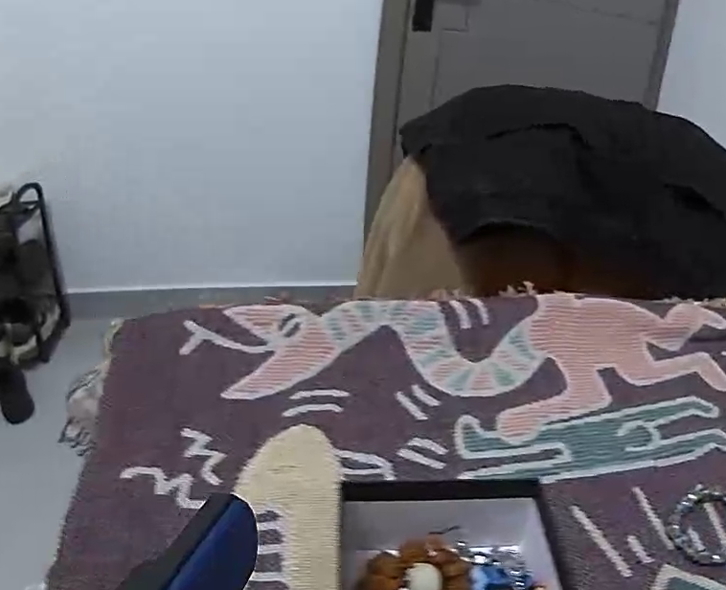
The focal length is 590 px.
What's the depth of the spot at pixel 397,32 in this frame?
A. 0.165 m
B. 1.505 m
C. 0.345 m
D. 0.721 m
B. 1.505 m
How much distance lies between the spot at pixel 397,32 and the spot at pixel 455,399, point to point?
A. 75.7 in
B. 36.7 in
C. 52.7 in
C. 52.7 in
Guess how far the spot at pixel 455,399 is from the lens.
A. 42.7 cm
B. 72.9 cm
A. 42.7 cm
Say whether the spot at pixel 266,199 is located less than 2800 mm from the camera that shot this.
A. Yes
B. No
A. Yes
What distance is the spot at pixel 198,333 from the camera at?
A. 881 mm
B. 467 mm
B. 467 mm
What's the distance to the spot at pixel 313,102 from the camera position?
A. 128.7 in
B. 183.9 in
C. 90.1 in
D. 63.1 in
D. 63.1 in
